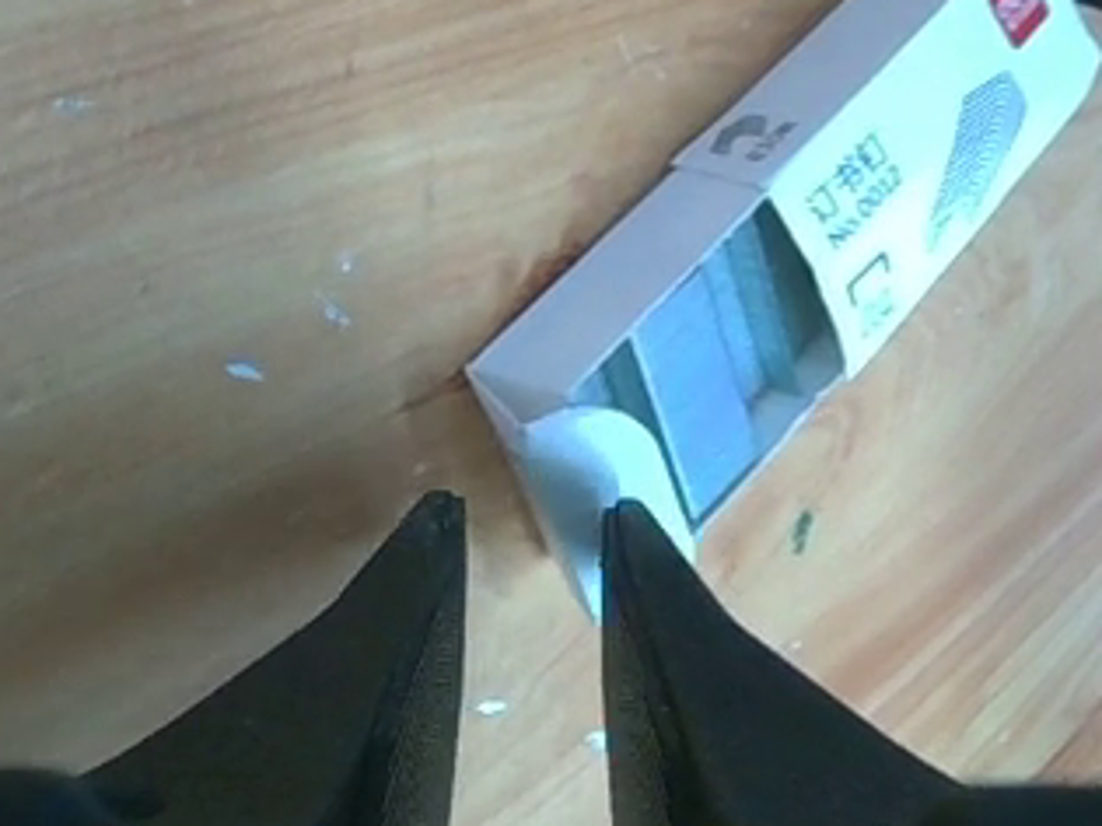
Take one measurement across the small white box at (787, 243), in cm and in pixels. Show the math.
True span ≈ 3.1 cm
Opposite edges: (690, 146), (883, 339)
Span in pixels = √((883 - 690)² + (339 - 146)²) = 273 px
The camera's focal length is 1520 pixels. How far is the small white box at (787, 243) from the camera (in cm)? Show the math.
Distance = focal length · true span / span in pixels = 1520 · 3.1 / 273 = 17.3 cm
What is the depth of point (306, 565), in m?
0.146
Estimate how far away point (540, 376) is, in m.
0.151
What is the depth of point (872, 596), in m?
0.228
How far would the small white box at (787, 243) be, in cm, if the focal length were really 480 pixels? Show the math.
Distance = focal length · true span / span in pixels = 480 · 3.1 / 273 = 5.5 cm
